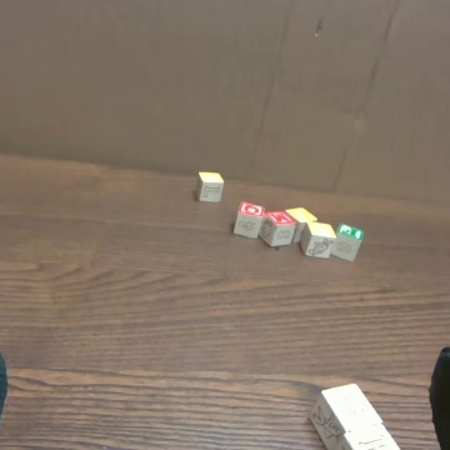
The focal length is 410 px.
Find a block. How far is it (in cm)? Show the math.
Pixel: (251, 213)
Edge pixels: (245, 235), (254, 204)
Apparent span = sqrt((254 - 245)**2 + (235 - 204)**2) = 32 px
Actual span ~ 3.8 cm
Distance from the camera = focal length * actual span / apparent span = 410 * 3.8 / 32 = 48.7 cm
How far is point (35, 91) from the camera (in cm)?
54.5
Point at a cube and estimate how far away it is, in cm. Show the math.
Pixel: (318, 239)
Edge pixels: (316, 256), (320, 222)
Apparent span = sqrt((320 - 316)**2 + (256 - 222)**2) = 34 px
Actual span ~ 3.9 cm
Distance from the camera = focal length * actual span / apparent span = 410 * 3.9 / 34 = 47.0 cm
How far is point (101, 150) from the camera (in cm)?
59.6
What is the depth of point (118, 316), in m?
0.337
